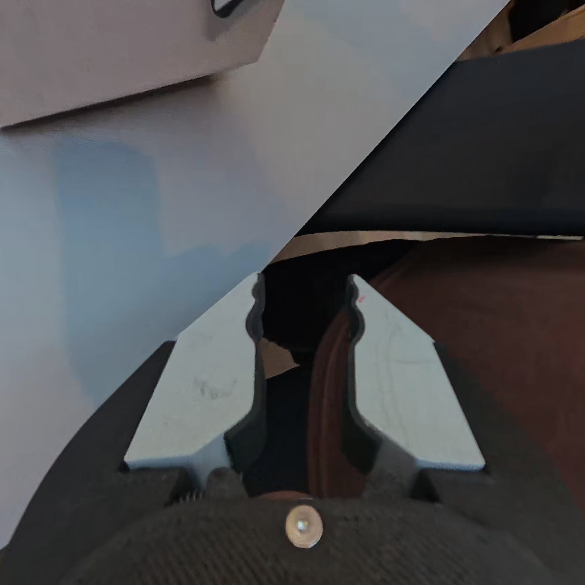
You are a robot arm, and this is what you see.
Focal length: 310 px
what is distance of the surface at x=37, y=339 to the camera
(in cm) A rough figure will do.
The depth is 16 centimetres.
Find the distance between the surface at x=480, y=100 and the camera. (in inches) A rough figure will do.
15 inches.
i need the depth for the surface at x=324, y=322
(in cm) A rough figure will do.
It's about 36 centimetres away.
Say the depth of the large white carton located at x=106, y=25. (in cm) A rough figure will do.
Looks like 13 centimetres.
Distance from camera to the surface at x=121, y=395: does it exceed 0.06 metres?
yes
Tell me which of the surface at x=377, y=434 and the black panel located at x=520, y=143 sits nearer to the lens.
Closer: the surface at x=377, y=434
